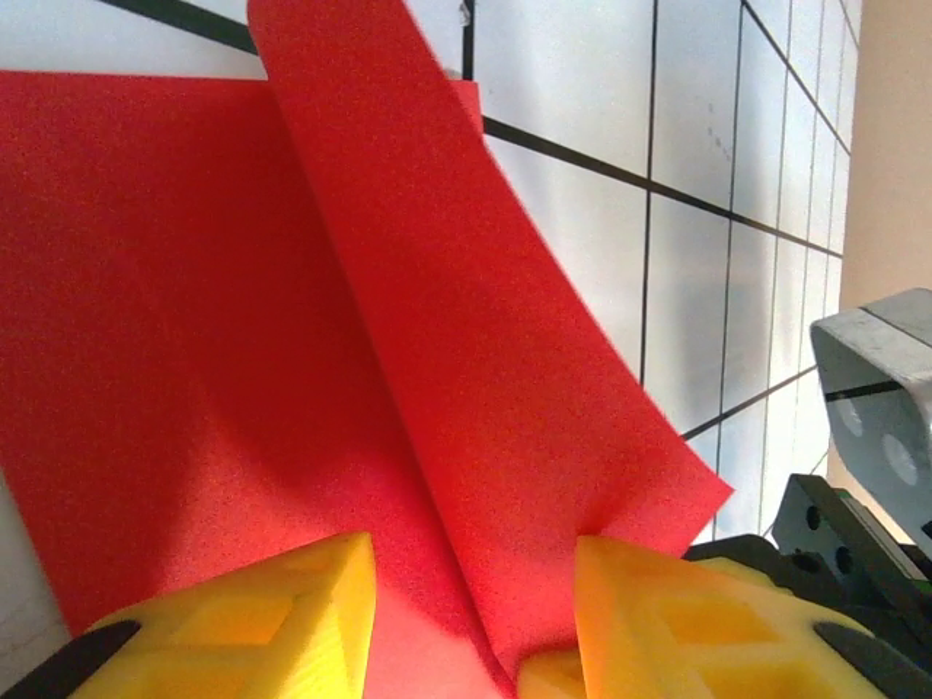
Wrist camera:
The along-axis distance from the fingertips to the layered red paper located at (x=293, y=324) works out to two centimetres.
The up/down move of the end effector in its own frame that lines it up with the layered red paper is three centimetres up.
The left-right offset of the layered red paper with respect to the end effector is three centimetres left.
